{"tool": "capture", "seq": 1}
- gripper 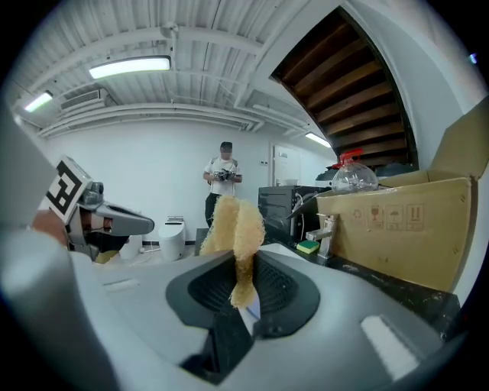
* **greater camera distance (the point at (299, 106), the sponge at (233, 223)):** the point at (299, 106)
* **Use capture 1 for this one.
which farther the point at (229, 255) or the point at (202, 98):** the point at (202, 98)
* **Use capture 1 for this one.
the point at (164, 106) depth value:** 1.46 m
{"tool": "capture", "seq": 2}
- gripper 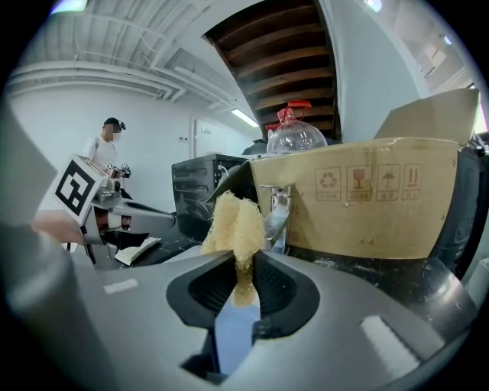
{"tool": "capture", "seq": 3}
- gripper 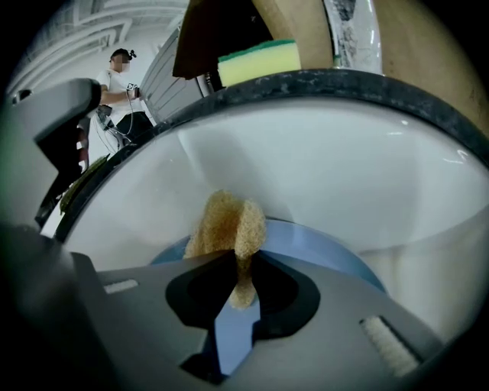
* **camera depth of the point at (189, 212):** 0.15 m
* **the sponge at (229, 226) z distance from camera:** 0.11 m
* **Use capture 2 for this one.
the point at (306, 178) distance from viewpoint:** 0.22 m
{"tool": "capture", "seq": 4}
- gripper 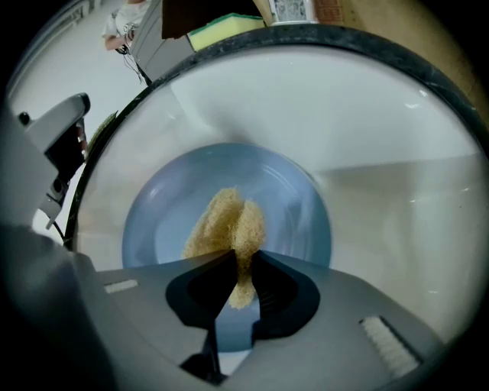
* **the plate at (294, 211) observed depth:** 0.13 m
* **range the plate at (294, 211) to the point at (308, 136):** 0.09 m
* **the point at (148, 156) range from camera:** 0.16 m
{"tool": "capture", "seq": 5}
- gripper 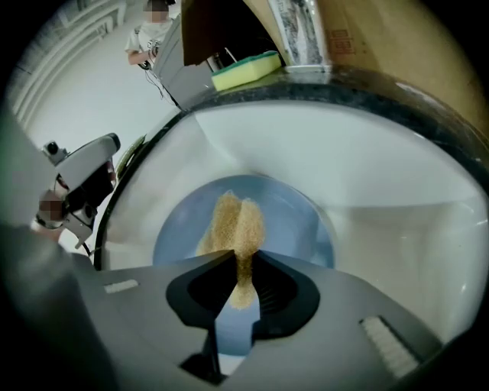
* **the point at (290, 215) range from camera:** 0.16 m
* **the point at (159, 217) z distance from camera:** 0.19 m
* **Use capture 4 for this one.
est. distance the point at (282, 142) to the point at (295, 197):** 0.07 m
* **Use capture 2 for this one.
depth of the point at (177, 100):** 1.70 m
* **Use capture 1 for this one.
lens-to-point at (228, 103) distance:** 2.00 m
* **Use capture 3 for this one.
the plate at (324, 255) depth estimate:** 0.10 m
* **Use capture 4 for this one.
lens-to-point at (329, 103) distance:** 0.07 m
